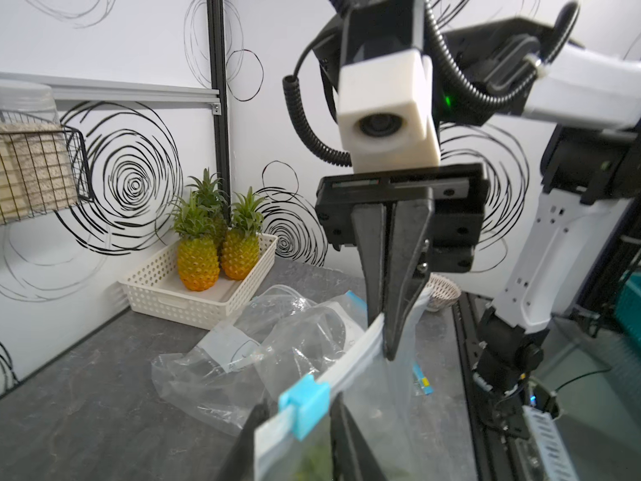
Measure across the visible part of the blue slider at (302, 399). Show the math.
Real size ≈ 1.2 cm
Edges: (291, 387), (320, 419)
Apparent size = √((320 − 291)² + (419 − 387)²) = 43 px
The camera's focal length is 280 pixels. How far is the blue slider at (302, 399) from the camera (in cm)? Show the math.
Distance = focal length × real size ÷ apparent size = 280 × 1.2 ÷ 43 = 7.8 cm
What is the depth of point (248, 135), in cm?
85.2
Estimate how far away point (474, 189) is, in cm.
16.6
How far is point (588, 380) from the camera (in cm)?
55.1
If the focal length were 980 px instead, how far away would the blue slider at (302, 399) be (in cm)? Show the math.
Distance = focal length × real size ÷ apparent size = 980 × 1.2 ÷ 43 = 27.3 cm
